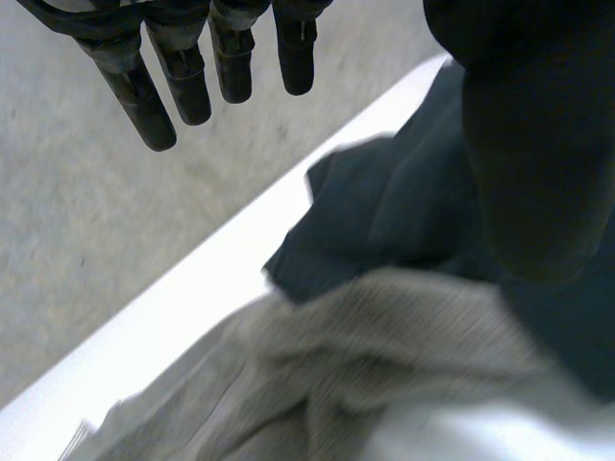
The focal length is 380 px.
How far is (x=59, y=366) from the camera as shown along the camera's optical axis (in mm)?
538

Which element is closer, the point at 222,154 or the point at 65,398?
the point at 65,398

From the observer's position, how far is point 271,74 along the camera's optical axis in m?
0.700

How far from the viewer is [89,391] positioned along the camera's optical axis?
0.436 metres

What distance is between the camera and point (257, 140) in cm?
70.9

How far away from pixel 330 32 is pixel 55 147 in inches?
21.24

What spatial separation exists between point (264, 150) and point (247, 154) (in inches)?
1.41

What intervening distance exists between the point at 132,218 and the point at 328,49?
0.498 m

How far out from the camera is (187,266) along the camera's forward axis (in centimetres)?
59.5

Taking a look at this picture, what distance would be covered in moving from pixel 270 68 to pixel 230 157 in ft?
0.601

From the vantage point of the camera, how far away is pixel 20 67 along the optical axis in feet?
1.657

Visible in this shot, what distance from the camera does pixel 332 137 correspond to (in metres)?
0.749

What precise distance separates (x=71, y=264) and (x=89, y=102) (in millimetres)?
248

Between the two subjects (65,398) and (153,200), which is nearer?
(65,398)

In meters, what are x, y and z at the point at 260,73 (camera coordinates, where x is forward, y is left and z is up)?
(0.689, 0.087, 0.294)

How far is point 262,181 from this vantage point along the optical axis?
2.390 ft

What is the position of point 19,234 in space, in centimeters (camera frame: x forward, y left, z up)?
(53.8, 41.5, -0.2)

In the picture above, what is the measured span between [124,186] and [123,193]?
1.1 centimetres

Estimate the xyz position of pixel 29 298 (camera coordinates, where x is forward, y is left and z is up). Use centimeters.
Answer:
(55.6, 41.6, -9.6)

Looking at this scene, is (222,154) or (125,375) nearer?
(125,375)

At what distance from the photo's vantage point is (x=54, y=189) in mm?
551
